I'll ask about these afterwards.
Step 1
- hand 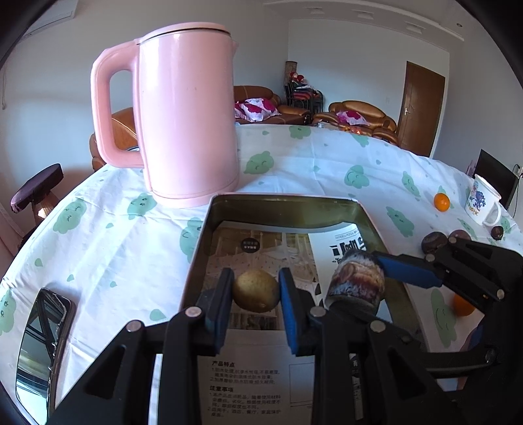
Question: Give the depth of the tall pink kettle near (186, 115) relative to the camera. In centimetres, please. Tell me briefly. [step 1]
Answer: Somewhere near 19.0 cm.

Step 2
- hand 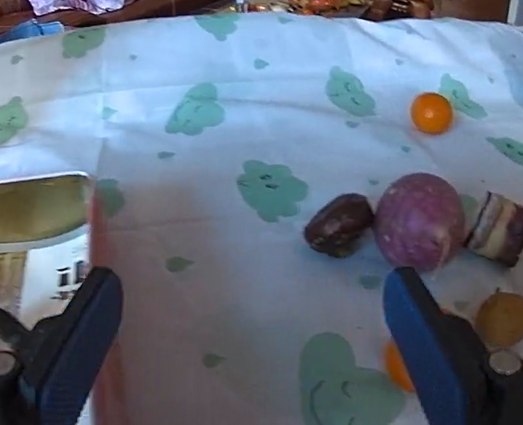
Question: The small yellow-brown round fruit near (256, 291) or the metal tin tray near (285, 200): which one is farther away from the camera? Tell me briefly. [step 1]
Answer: It's the metal tin tray.

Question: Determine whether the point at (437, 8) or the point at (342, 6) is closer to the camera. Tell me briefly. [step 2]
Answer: The point at (342, 6) is nearer.

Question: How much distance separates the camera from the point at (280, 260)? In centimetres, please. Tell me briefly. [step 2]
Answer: I'd say 23.7 cm.

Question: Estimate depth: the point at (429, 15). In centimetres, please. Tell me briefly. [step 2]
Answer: 297.5 cm or so.

